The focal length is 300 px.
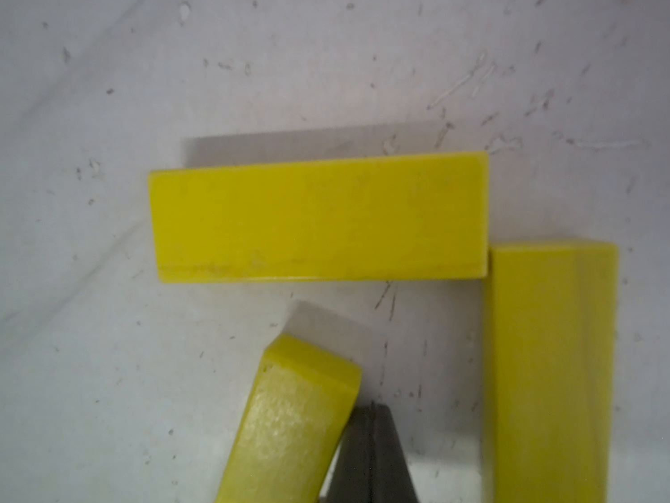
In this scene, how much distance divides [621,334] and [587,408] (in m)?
0.03

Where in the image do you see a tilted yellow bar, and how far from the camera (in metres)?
[286, 432], 0.090 metres

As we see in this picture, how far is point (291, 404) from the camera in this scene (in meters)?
0.09

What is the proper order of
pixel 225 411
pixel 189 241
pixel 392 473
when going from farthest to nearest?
pixel 225 411 → pixel 189 241 → pixel 392 473

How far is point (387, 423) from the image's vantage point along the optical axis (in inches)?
3.27

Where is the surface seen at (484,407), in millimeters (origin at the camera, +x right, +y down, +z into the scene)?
(46, 44, 88)

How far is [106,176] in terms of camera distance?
10.8 cm

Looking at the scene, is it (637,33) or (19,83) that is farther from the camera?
(19,83)

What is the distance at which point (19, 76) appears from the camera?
0.11 metres

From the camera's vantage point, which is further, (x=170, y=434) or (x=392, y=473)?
(x=170, y=434)

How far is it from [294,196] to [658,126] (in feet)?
0.32

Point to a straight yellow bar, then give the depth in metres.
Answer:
[547,384], 0.072 metres

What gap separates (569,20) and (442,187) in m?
0.06

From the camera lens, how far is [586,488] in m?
0.07

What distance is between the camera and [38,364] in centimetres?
12.3

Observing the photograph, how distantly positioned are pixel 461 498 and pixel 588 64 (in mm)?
128

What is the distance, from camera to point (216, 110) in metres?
0.10

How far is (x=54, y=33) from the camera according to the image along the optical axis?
10.5cm

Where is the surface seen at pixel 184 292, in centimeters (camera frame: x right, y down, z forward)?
(-4.9, 1.3, 10.6)
